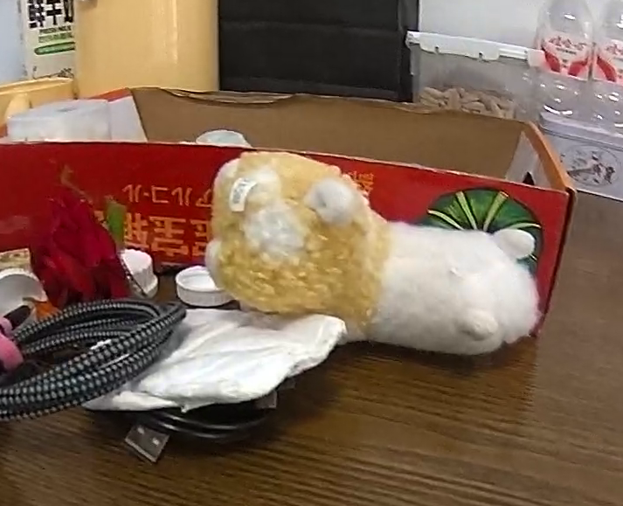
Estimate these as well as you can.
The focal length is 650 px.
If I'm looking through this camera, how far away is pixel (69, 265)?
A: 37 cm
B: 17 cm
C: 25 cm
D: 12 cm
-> C: 25 cm
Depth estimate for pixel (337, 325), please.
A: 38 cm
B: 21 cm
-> B: 21 cm
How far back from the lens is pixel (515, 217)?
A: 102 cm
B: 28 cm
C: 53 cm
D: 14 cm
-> B: 28 cm
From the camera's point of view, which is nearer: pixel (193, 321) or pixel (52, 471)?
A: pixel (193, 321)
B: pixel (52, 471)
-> B: pixel (52, 471)
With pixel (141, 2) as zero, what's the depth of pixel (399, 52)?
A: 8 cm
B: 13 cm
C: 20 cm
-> A: 8 cm
